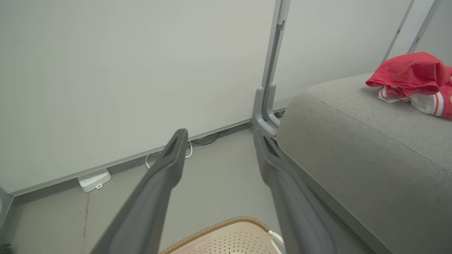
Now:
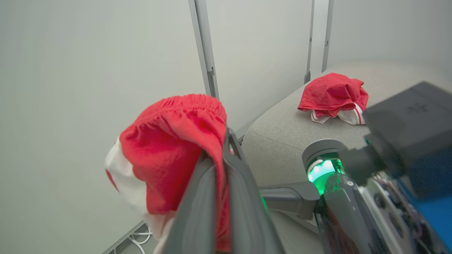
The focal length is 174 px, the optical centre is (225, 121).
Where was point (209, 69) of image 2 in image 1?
[280, 22]
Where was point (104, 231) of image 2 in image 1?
[145, 136]
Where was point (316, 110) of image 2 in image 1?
[388, 87]
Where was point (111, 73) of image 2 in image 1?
out of view
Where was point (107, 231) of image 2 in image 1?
[147, 138]
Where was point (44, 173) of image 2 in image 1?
[117, 64]
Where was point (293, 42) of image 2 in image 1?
[377, 26]
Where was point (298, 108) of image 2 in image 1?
[367, 81]
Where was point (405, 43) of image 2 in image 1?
out of view
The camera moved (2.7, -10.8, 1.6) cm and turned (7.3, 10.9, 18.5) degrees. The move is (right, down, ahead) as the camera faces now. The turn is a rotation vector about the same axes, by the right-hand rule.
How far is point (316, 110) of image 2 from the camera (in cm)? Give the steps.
Same point in image 1: (388, 87)
Lens distortion: too large to triangulate
Depth by eye ≈ 47.4 cm
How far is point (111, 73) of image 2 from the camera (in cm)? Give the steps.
Same point in image 1: out of view, so can't triangulate
Depth by eye ≈ 44.5 cm
